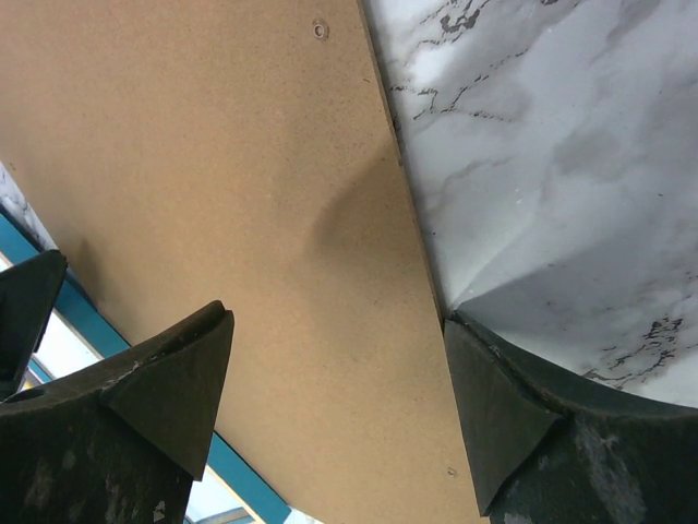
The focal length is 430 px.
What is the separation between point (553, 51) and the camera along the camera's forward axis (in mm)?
94

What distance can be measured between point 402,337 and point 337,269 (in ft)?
0.12

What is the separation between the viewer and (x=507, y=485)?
3.46 inches

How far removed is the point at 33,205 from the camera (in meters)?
0.30

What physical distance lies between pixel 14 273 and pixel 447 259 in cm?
25.9

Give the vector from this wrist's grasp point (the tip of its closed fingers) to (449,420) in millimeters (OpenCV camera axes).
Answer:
(45, 43, 21)

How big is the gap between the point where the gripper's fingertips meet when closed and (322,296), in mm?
27

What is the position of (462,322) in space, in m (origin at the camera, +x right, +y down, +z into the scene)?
(0.033, 0.017, 0.129)

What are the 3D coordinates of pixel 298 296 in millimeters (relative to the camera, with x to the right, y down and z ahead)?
(-23, 13, 184)

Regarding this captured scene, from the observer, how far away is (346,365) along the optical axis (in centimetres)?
18.9

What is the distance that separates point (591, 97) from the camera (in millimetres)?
95

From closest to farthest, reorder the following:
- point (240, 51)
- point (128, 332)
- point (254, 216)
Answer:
point (240, 51)
point (254, 216)
point (128, 332)

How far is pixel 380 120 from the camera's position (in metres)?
0.12

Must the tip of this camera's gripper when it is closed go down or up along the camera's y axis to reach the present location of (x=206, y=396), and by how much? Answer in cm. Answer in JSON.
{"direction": "down", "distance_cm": 1.9}

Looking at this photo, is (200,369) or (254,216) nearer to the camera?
(200,369)

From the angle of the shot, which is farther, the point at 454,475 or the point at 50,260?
the point at 50,260

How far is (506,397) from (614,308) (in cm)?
5.2

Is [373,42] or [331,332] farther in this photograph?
[331,332]

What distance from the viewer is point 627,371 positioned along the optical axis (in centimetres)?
12.4

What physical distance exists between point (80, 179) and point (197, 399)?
19.0 cm

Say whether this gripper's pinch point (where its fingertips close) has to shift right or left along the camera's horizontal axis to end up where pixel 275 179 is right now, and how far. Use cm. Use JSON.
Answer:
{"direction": "left", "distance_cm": 2.2}

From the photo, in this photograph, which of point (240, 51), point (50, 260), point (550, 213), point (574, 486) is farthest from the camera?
point (50, 260)

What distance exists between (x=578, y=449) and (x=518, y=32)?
0.09m

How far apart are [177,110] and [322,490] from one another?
23.5cm

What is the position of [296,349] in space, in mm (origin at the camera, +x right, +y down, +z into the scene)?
(-27, 41, 205)

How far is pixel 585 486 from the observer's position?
61mm

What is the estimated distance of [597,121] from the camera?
97 mm
